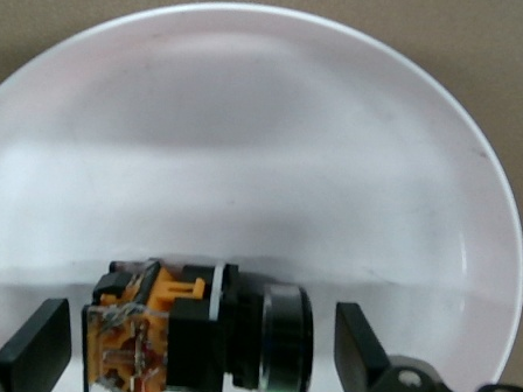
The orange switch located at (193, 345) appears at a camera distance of 13 cm.
